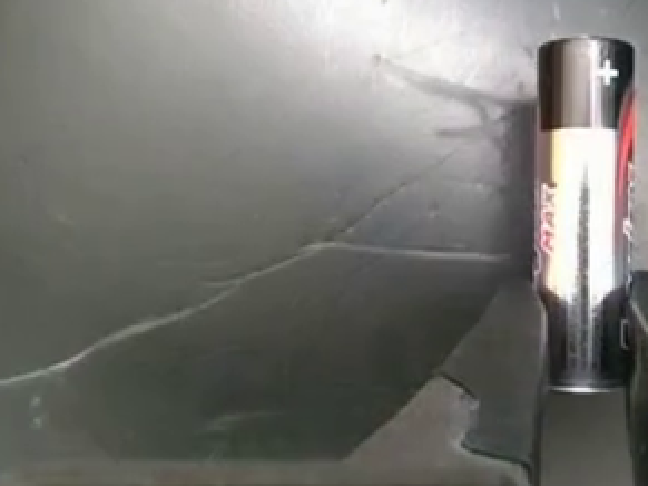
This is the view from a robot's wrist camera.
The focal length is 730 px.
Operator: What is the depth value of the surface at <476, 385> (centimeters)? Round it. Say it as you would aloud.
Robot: seven centimetres
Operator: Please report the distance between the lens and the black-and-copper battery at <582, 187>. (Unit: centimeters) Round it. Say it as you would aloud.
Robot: ten centimetres
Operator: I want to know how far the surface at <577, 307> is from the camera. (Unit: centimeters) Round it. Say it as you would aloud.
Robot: ten centimetres
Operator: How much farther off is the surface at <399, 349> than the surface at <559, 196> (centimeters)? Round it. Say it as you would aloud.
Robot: two centimetres
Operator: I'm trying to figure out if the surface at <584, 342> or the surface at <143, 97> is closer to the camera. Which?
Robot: the surface at <584, 342>
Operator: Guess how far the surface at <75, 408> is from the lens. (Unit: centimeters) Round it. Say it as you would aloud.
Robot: thirteen centimetres
